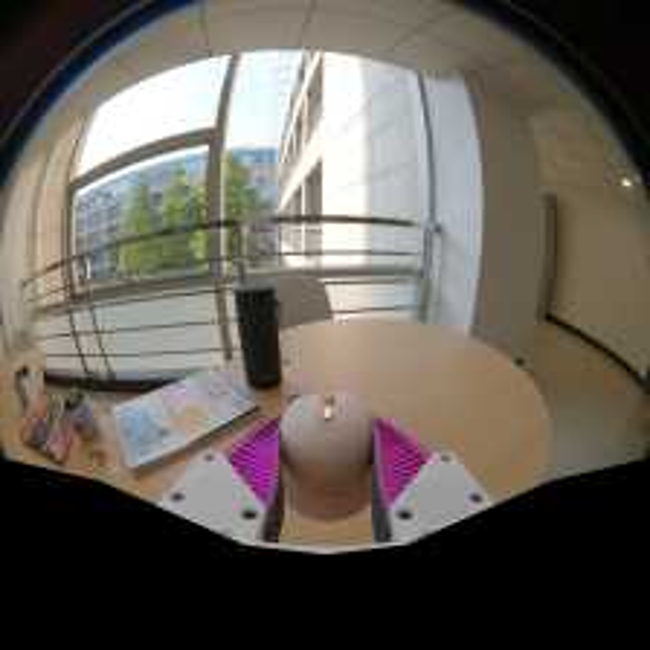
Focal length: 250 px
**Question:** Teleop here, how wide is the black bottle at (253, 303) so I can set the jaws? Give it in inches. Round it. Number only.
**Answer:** 3

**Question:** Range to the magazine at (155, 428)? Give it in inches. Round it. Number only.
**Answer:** 14

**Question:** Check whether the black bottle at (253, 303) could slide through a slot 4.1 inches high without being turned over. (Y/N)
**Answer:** N.

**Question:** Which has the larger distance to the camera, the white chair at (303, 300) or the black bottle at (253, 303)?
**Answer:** white chair

